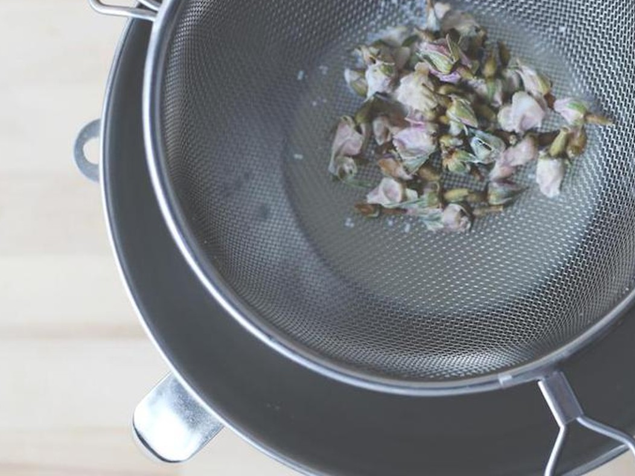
Determine the physical width of the dried flower pile.
1: 6 centimetres
2: 20 centimetres
3: 11 centimetres
4: 37 centimetres
3
Across, is the dried rose bud seen at (418, 91) bigger than 4 centimetres?
1: Yes
2: No
2
The sieve rest hook seen at (120, 8) is how far from the camera?
1: 30 centimetres
2: 44 centimetres
2
Using depth, how far is the sieve metal rim seen at (168, 29) from the sieve rest hook seen at (120, 8)? A rough figure will do.
2 centimetres.
